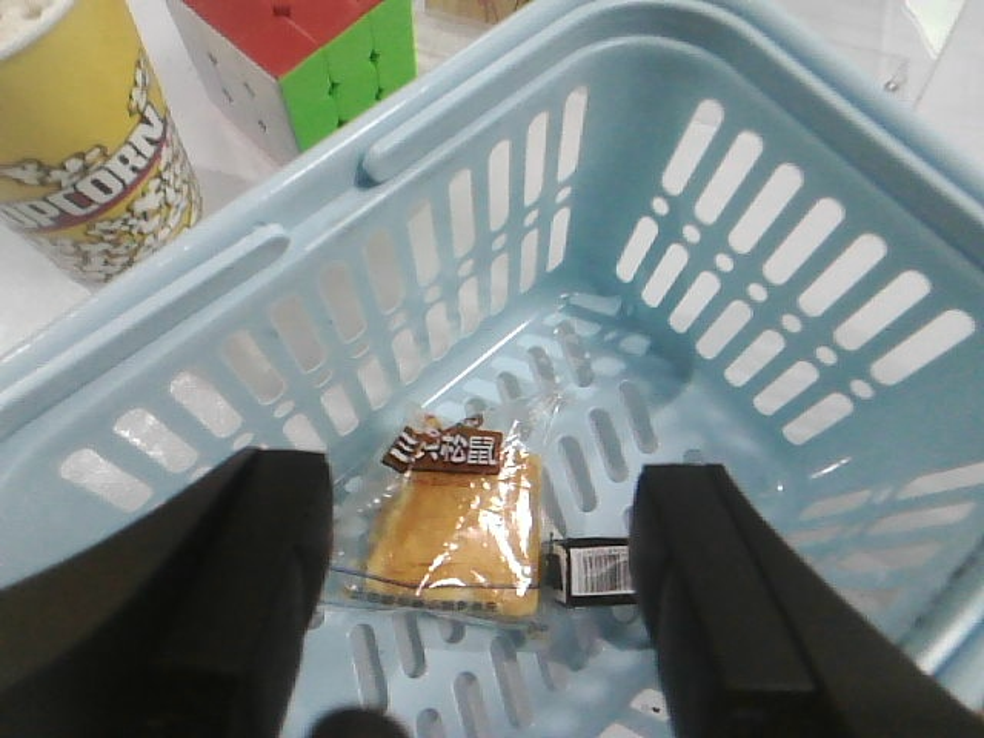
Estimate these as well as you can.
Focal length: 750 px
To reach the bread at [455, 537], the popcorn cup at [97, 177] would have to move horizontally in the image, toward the right.
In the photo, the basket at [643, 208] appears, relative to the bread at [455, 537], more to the right.
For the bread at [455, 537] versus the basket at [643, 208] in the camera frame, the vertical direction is down.
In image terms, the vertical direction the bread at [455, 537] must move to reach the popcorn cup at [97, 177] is up.
